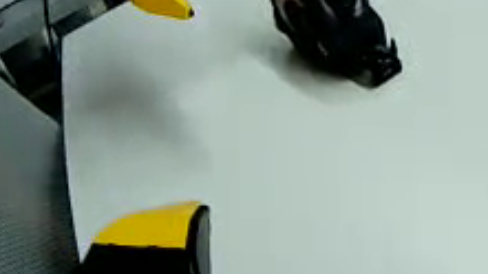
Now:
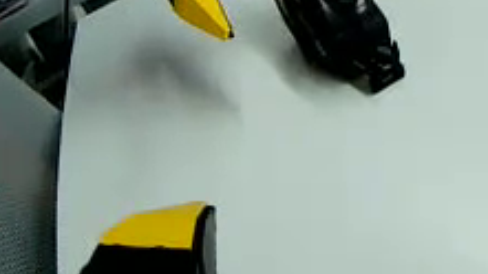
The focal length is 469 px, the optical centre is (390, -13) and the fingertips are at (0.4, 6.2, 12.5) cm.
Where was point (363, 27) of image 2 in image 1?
[360, 29]
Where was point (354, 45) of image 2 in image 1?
[352, 45]
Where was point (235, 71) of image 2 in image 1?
[233, 76]
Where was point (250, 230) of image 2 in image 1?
[247, 235]
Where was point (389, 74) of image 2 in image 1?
[388, 68]
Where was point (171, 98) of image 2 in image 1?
[175, 103]
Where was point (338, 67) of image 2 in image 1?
[339, 66]
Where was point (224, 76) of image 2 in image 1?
[223, 81]
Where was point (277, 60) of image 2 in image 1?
[277, 63]
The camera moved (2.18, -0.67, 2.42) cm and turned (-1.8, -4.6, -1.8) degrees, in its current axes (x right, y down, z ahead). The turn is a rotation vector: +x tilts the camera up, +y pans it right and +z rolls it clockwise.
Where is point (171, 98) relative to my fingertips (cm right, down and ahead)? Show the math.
In image 1: (175, 103)
Lens distortion: large, but it mostly cancels out here
With the camera's turn undone = (175, 103) rotated by (1.8, 4.6, 1.8) degrees = (217, 78)
Shift in x = 217 - 171 = 46 px
Pixels from centre = 217 - 390 = -173 px
Depth = (focal length * move right - pixels from centre * move ahead) / shift = (469 * 2.18 - (-173) * 2.42) / 46 = (1022.42 - (-418.66)) / 46 = 1441.08 / 46 = 31.3 cm
Right of the camera ~ -16.2 cm
Down from the camera ~ 8.2 cm
Offset = (right, down, depth) - fingertips = (-16.2, 8.2, 31.3) - (0.4, 6.2, 12.5) = (-16.6, 2.0, 18.8) cm
Would closing now pinch that exact spot? no
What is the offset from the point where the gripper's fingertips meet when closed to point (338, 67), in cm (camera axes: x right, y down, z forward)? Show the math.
In image 1: (339, 66)
Lens distortion: small
With the camera's turn undone = (339, 66) rotated by (1.8, 4.6, 1.8) degrees = (375, 49)
Shift in x = 375 - 338 = 37 px
Pixels from centre = 375 - 390 = -15 px
Depth = (focal length * move right - pixels from centre * move ahead) / shift = (469 * 2.18 - (-15) * 2.42) / 37 = (1022.42 - (-36.3)) / 37 = 1058.72 / 37 = 28.6 cm
Right of the camera = (x - centre x) * depth / focal length = (338 - 390) * 28.6 / 469 = -3.2 cm
Down from the camera = (y - centre y) * depth / focal length = (67 - (-13)) * 28.6 / 469 = 4.9 cm
Offset = (right, down, depth) - fingertips = (-3.2, 4.9, 28.6) - (0.4, 6.2, 12.5) = (-3.6, -1.3, 16.1) cm
Would closing now pinch that exact spot? no
